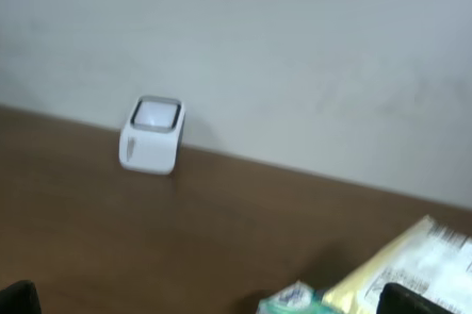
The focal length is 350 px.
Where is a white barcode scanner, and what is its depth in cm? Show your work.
Location: (151, 130)
Edges: (122, 129), (179, 139)
Apparent size = √((179 − 122)² + (139 − 129)²) = 58 px
True size ≈ 8.9 cm
Distance from the camera = focal length × true size / apparent size = 350 × 8.9 / 58 = 53.7 cm
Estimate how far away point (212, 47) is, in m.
0.586
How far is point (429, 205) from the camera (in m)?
0.571
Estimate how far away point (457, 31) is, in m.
0.489
